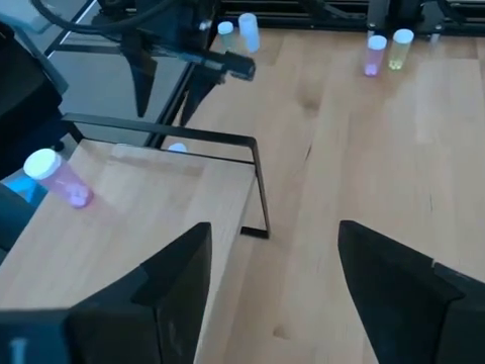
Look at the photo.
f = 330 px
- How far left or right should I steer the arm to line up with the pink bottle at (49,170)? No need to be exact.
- Just about 17 centimeters left.
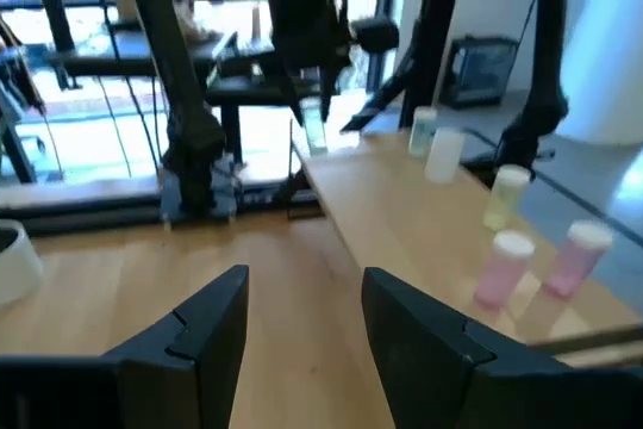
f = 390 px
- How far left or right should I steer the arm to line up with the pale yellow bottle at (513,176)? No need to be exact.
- Just about 21 centimeters right.
